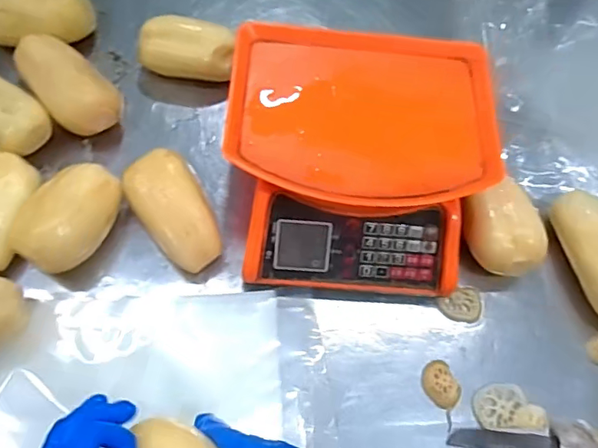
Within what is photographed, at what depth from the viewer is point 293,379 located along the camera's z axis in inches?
21.00

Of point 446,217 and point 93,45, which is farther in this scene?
point 93,45

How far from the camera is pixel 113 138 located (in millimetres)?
652

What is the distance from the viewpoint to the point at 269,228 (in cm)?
54.7

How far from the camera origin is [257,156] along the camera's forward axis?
52.6 centimetres

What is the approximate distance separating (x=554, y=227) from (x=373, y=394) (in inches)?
11.93

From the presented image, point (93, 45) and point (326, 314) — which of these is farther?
point (93, 45)

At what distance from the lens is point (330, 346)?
557mm

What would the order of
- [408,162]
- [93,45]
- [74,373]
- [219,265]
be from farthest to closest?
[93,45]
[219,265]
[408,162]
[74,373]

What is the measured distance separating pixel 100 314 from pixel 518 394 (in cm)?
44.8

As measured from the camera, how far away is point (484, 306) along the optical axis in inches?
23.24

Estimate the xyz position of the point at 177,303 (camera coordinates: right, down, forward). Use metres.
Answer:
(-0.130, 0.085, 0.549)

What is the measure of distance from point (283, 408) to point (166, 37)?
46.5 cm

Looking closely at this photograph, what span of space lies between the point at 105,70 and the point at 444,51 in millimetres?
441

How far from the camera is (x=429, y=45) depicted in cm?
60.0

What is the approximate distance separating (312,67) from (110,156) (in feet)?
0.923

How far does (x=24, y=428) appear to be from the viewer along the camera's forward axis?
1.585 ft

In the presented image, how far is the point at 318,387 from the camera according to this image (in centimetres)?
53.5

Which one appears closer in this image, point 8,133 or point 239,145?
point 239,145

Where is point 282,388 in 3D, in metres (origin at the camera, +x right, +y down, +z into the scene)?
(-0.017, 0.169, 0.527)

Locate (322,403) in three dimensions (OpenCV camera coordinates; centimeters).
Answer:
(2.4, 18.5, 53.0)

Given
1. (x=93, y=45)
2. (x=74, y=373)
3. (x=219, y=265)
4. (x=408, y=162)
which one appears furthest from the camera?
(x=93, y=45)

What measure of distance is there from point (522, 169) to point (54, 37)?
62.4cm
